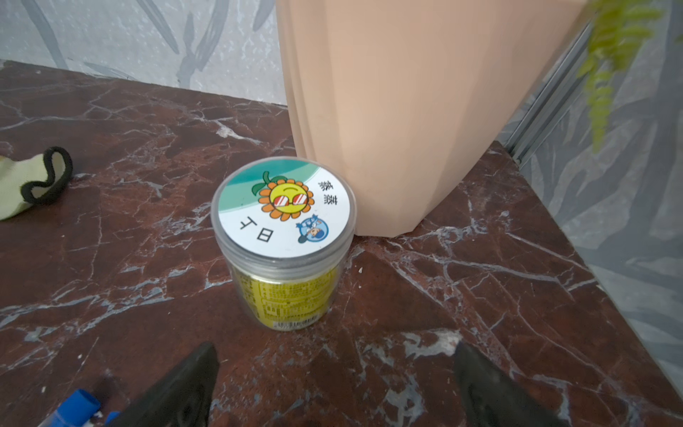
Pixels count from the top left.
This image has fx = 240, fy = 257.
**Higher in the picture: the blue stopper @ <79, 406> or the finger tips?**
The finger tips are higher in the picture.

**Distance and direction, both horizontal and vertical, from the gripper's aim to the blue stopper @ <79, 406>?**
Shift it 13.7 cm left and 5.5 cm down.

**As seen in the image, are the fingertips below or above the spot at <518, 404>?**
The fingertips appear above the spot at <518, 404> in the image.

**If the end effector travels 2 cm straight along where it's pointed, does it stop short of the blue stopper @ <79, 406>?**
No.

